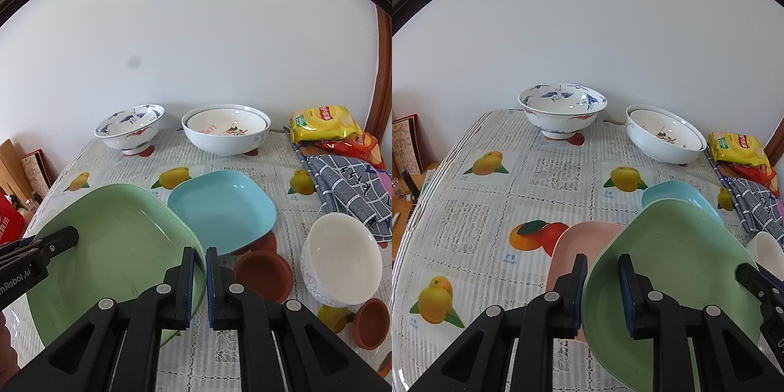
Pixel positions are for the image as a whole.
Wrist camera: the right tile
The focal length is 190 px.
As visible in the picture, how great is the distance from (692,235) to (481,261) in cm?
23.4

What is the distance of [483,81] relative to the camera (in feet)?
1.300

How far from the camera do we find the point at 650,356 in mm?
97

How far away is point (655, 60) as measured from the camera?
1.220ft

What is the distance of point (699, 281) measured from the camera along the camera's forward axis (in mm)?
134

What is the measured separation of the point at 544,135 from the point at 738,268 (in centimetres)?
40.4

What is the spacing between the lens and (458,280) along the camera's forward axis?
0.179 meters

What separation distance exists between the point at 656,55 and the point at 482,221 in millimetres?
509

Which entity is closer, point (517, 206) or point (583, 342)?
point (583, 342)

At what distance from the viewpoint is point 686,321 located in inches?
2.35

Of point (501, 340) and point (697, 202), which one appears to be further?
point (697, 202)

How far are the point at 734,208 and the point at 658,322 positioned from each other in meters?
0.421

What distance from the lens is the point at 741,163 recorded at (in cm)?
40.0

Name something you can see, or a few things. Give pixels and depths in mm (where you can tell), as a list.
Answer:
- pink plate (580,240): 226 mm
- green plate (671,269): 137 mm
- table (480,196): 263 mm
- blue plate (673,194)

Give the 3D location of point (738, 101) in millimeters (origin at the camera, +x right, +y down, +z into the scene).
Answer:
(456, -311, 406)

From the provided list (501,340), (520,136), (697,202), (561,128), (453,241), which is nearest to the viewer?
(501,340)

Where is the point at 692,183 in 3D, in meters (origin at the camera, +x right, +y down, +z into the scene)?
(0.214, -0.029, 0.356)

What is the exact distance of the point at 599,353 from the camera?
84mm
